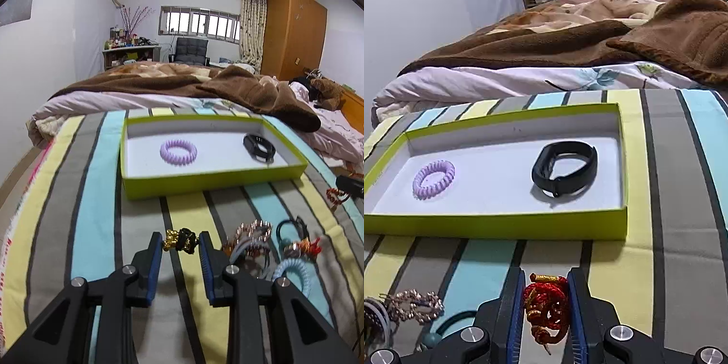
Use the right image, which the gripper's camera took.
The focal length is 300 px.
Can you tell how much farther the camera is from the surface at (399, 33) than from the surface at (485, 349)? Use inches.
Answer: 50 inches
Can you tell how much farther the camera is from the surface at (566, 84) than from the lime-green tray at (487, 226)? Use inches.
Answer: 13 inches
Can you tell how much farther the camera is from the surface at (538, 30) than from the surface at (681, 41)? Use inches.
Answer: 11 inches
Distance of the surface at (411, 209) from the lens? Use inches.
Answer: 11 inches
